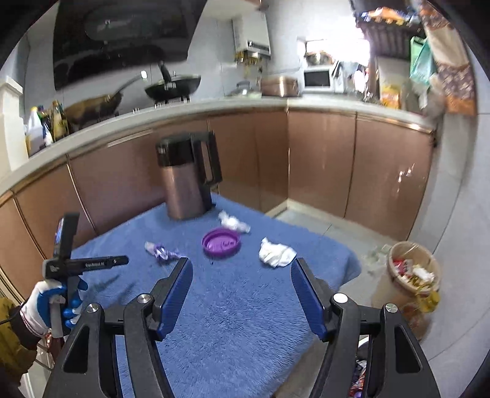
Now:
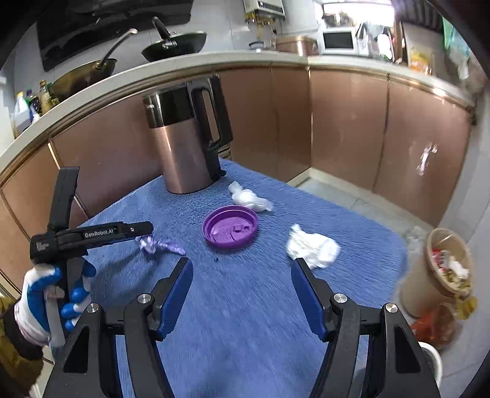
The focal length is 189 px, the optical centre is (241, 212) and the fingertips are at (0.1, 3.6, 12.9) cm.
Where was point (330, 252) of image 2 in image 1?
[289, 256]
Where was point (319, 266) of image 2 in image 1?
[280, 265]
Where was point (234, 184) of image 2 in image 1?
[223, 213]
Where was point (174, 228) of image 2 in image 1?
[178, 243]
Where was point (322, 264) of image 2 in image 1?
[282, 263]
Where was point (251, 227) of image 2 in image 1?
[235, 242]
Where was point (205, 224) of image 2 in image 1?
[203, 240]
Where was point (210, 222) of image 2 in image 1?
[206, 239]
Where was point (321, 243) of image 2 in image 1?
[282, 250]
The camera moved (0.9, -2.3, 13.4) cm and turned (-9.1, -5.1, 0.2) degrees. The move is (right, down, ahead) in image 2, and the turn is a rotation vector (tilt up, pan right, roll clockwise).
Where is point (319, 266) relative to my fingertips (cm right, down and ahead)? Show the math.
Same point in image 1: (280, 265)
Lens distortion: small
Corrected for the turn = (280, 265) rotated by (9.1, 5.1, -0.2) degrees = (297, 234)
Parallax in y = 234 − 266 = -32 px
Pixels from centre = 234 − 212 = 22 px
Depth = (focal length × move down − pixels from centre × move ahead) ÷ parallax = (189 × (-2.3) − 22 × 13.4) ÷ (-32) = (-434.7 − 294.8) ÷ (-32) = -729.5 ÷ (-32) = 22.8 cm
Right of the camera ≈ 10.4 cm
Down from the camera ≈ 7.2 cm
Offset = (right, down, depth) − fingertips = (10.4, 7.2, 22.8) − (0.1, 3.6, 12.9) = (10.3, 3.6, 9.9) cm
Would the fingertips close on that exact spot? no
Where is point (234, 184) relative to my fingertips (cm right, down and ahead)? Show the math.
Same point in image 1: (223, 213)
Lens distortion: small
Corrected for the turn = (223, 213) rotated by (9.1, 5.1, -0.2) degrees = (240, 183)
Parallax in x = 240 − 234 = 6 px, too small to triangulate
Estimated depth ≈ 35.8 cm
Right of the camera = (x − centre x) × depth ÷ focal length = (234 − 241) × 35.8 ÷ 189 = -1.3 cm
Down from the camera = (y − centre y) × depth ÷ focal length = (184 − 212) × 35.8 ÷ 189 = -5.3 cm
Offset = (right, down, depth) − fingertips = (-1.3, -5.3, 35.8) − (0.1, 3.6, 12.9) = (-1.4, -8.9, 22.9) cm
Would the fingertips close on that exact spot? no
